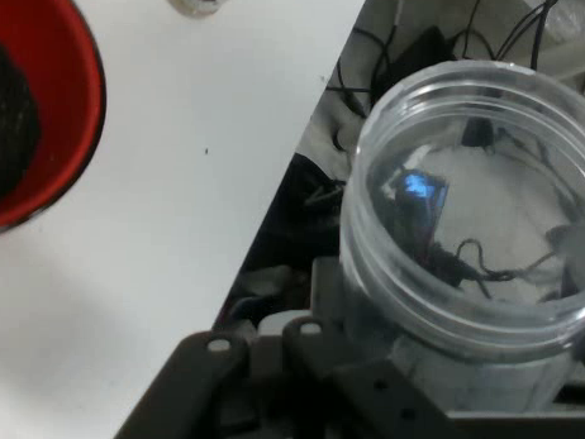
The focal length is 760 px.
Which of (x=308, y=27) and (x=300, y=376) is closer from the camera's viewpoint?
(x=300, y=376)

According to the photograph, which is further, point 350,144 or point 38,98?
point 350,144

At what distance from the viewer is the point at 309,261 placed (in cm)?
86.6

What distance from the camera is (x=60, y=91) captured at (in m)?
0.40

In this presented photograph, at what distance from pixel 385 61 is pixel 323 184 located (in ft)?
1.26

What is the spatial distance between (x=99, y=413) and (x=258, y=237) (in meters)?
0.49

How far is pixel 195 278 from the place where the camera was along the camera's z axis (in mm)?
467

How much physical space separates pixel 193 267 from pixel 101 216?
62 mm

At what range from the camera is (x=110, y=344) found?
1.425ft

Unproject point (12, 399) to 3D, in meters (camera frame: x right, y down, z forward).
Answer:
(-0.142, 0.092, 0.404)

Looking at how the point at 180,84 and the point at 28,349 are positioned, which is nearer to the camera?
the point at 28,349

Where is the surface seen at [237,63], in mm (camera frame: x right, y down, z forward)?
(-36, -103, 504)

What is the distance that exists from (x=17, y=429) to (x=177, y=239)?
13.3 cm

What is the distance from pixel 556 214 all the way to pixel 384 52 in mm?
1140

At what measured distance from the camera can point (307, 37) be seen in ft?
1.77

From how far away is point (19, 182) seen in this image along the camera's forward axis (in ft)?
1.28

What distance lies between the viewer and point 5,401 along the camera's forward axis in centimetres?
40.2

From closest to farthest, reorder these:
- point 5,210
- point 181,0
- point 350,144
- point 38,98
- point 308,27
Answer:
point 5,210 < point 38,98 < point 181,0 < point 308,27 < point 350,144

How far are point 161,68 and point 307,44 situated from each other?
11.4 centimetres

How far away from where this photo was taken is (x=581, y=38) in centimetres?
84.2

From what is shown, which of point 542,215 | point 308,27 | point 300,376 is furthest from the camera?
point 308,27

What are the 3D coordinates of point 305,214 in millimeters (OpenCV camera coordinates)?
(17, -6, 959)

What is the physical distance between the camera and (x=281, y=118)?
0.52 m
